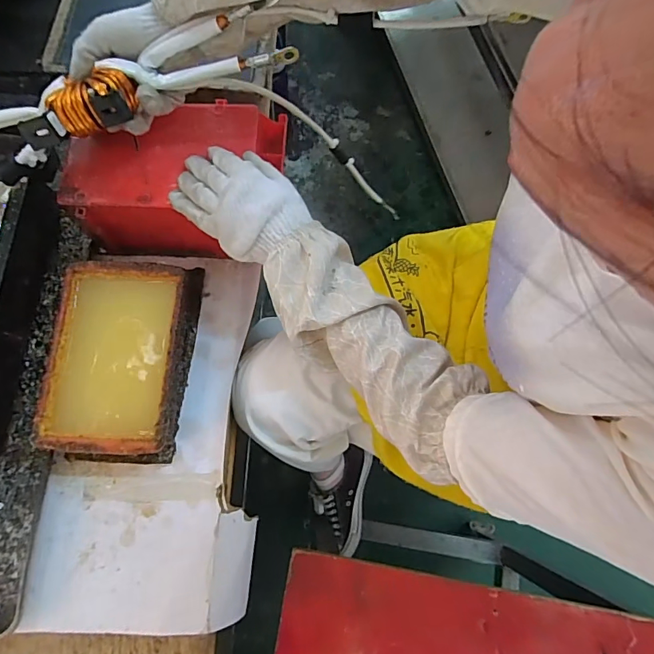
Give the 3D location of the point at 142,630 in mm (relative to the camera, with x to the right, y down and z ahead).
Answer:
(-189, 309, 454)

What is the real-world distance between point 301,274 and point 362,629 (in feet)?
1.443

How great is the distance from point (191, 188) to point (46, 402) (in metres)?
0.265

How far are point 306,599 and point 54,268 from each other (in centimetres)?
51.2

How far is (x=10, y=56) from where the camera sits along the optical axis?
0.596m

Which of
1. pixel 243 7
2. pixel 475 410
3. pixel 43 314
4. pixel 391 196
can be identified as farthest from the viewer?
pixel 391 196

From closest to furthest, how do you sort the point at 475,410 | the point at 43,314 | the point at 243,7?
the point at 475,410, the point at 243,7, the point at 43,314

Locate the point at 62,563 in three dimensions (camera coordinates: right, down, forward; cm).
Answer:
(-28.0, 24.9, 46.3)

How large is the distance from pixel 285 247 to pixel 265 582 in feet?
3.293

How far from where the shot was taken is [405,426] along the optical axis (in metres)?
0.349

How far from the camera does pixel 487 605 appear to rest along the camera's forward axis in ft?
1.830

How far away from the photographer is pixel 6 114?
1.294 ft

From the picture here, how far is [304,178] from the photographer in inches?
58.42

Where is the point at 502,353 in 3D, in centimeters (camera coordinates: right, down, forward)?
(11.8, 1.7, 30.4)

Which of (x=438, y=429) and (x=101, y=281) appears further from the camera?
(x=101, y=281)

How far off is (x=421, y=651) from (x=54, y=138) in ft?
2.216

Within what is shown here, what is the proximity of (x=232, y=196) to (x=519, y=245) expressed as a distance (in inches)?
9.69

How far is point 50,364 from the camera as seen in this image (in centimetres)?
44.7

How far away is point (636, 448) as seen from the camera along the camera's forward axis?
0.704 ft

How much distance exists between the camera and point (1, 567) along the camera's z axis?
456mm

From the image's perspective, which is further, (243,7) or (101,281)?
(101,281)

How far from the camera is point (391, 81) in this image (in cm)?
161.1

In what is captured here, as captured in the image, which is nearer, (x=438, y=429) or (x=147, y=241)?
(x=438, y=429)
